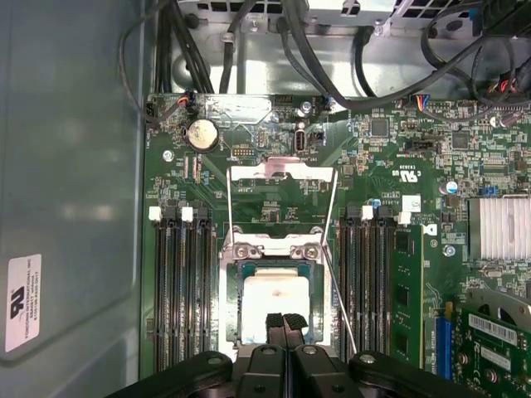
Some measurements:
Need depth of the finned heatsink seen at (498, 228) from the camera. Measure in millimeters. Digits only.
219

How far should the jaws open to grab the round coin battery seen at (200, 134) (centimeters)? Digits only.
2.3

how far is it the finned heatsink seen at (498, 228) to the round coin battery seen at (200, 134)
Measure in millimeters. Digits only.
210

